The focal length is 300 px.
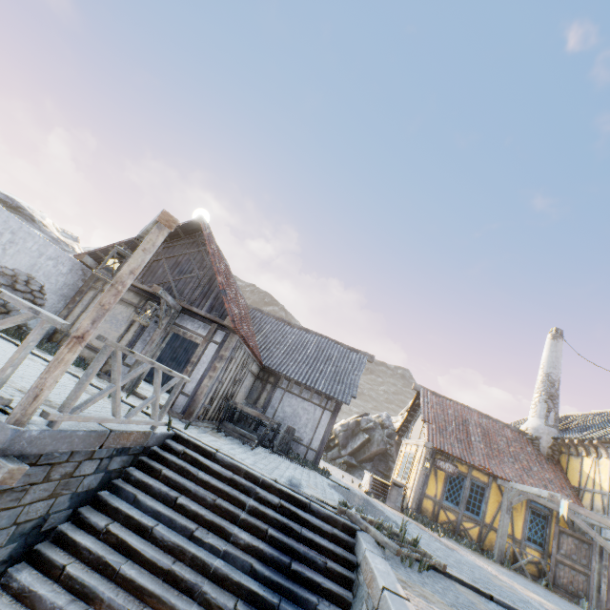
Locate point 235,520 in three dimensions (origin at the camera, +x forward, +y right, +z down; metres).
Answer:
(5.54, -1.26, 3.92)

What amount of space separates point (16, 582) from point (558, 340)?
22357 millimetres

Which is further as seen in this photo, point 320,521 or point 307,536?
point 320,521

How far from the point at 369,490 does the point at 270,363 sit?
706cm

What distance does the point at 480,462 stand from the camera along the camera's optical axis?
511 inches

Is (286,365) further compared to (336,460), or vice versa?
(336,460)

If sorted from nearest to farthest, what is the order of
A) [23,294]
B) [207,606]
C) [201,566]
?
[207,606] < [201,566] < [23,294]

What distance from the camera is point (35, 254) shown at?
9375 mm

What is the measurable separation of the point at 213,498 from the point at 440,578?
4.47 meters

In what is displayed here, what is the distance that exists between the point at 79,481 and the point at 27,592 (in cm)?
122

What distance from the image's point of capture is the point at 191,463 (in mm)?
6363

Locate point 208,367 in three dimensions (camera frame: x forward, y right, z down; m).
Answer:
(9.44, -2.99, 1.93)

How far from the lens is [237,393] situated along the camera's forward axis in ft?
40.8

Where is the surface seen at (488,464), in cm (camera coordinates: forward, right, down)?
(1294, 778, 677)

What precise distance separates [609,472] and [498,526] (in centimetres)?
482

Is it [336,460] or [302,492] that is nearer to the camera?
[302,492]

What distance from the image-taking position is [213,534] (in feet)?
17.2

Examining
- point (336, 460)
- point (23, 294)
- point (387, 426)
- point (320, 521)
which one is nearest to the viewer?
point (320, 521)

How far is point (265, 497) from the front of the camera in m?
6.10

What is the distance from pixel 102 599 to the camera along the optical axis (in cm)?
398

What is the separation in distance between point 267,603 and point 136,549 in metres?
2.11

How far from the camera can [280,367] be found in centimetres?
1402

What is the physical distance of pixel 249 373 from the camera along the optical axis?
13.0 m
